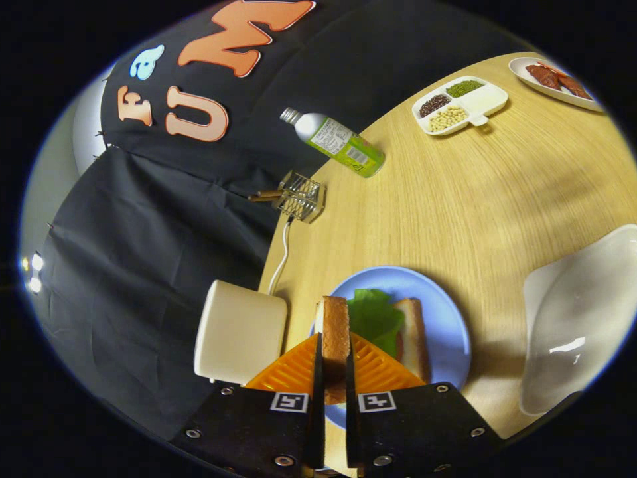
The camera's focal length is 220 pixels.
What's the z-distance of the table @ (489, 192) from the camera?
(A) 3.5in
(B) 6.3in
B
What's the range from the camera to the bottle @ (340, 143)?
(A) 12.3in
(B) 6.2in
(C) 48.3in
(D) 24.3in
A
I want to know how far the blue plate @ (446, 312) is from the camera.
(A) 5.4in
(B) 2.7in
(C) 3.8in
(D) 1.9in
A
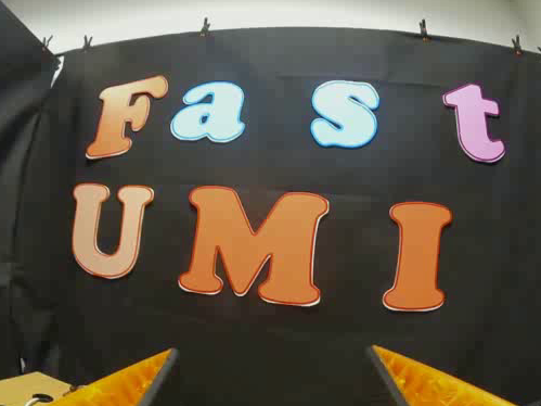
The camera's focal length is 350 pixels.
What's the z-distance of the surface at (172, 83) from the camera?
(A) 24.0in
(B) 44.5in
B
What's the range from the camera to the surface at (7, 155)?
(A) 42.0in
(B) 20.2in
A
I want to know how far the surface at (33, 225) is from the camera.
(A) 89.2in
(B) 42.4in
B
